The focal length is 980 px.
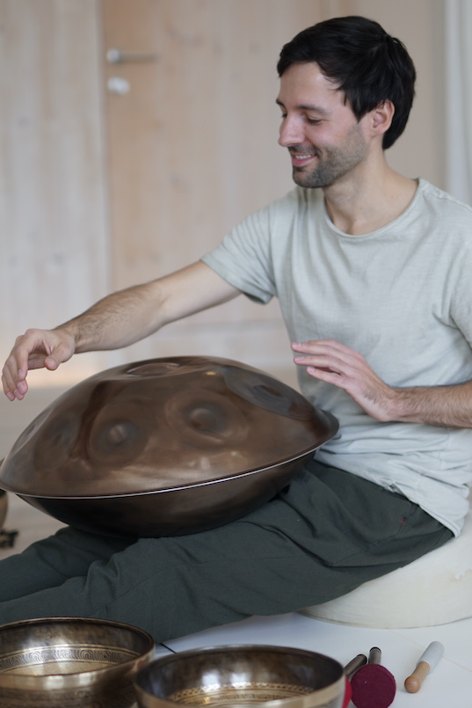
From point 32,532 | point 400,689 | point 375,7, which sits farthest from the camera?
point 375,7

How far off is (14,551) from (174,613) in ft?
2.56

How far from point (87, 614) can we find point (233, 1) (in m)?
3.73

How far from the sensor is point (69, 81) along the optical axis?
14.3 ft

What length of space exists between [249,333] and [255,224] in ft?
9.38

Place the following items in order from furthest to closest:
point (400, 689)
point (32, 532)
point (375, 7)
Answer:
point (375, 7) → point (32, 532) → point (400, 689)

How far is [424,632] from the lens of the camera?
5.19ft

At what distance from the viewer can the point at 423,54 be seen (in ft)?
13.5

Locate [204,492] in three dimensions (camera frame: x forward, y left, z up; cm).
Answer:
(143, 5, -20)

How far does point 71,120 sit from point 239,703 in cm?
361

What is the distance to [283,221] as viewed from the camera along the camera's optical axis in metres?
1.85

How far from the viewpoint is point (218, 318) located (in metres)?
4.68

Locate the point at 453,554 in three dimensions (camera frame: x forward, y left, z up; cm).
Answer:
(161, -36, -33)

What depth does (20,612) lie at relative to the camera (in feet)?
4.61

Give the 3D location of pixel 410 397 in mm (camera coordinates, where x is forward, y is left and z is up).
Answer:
(1590, -283, -70)

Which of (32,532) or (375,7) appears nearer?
(32,532)

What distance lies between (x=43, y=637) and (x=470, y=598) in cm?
72

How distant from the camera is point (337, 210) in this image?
1770mm

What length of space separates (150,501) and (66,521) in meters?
0.22

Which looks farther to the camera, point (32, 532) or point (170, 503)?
point (32, 532)

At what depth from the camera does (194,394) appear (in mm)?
1525

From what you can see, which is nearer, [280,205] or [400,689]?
[400,689]

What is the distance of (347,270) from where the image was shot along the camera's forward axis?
1.71m
